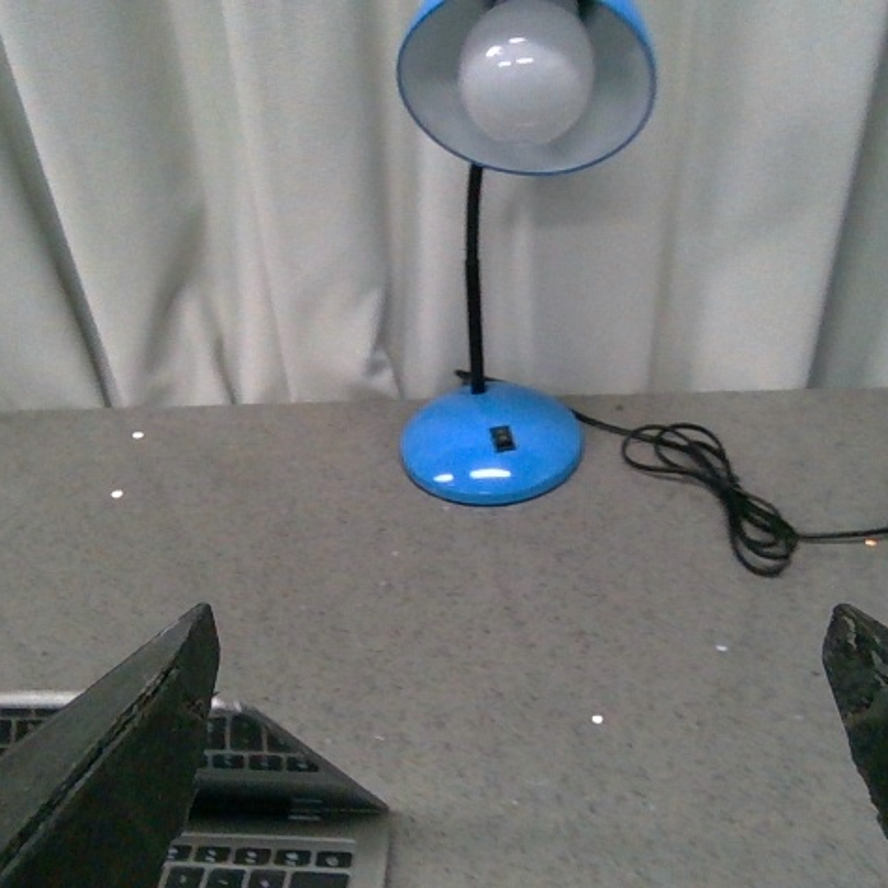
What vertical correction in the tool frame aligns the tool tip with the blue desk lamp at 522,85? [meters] up 0.049
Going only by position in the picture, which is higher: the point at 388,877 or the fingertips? the fingertips
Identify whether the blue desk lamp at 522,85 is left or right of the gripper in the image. right
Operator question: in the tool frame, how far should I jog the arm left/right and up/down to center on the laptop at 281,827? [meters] left 0.085; down 0.253
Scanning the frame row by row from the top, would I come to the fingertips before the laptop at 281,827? yes
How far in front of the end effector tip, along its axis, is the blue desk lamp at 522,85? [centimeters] 28.1
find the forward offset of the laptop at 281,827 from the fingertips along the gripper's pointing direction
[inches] 5.4
